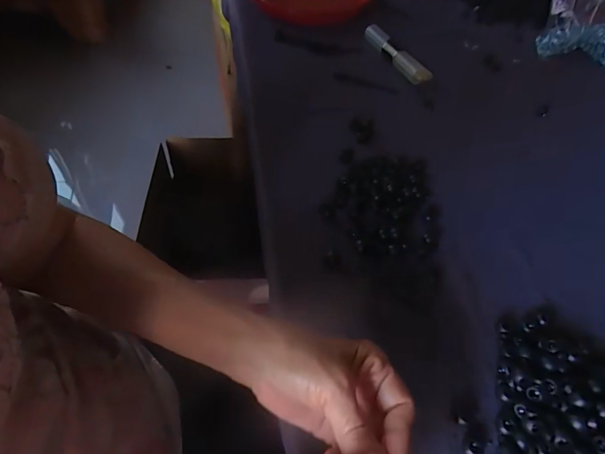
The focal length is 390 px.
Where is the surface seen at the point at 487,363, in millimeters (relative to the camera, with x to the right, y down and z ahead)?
(161, 119, 338)

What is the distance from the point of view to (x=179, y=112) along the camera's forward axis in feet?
5.508

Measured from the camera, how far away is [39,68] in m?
1.591

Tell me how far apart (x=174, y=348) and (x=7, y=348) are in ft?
0.321

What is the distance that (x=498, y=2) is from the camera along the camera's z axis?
2.915 feet

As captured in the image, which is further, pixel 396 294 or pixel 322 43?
pixel 322 43

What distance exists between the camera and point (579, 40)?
69.7 cm

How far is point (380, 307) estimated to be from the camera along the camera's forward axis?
377 mm

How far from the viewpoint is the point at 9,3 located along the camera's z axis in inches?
58.55

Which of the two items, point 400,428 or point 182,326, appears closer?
point 400,428

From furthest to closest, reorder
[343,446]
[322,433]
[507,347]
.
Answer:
[507,347] → [322,433] → [343,446]

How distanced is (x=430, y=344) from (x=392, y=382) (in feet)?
0.429

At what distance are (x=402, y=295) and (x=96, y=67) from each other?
1.725 m

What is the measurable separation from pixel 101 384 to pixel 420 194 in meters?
0.367

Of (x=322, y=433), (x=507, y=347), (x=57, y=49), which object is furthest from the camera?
(x=57, y=49)

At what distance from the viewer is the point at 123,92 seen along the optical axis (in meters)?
1.678

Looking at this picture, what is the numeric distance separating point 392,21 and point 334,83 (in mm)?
229

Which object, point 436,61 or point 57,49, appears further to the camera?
point 57,49

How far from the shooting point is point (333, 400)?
0.216 meters

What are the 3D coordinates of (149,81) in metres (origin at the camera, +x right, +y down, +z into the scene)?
(-0.658, -0.623, 1.665)

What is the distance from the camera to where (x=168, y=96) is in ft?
5.491

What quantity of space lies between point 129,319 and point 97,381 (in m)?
0.056

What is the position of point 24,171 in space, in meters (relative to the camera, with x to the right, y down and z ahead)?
(-0.187, -0.037, 0.260)
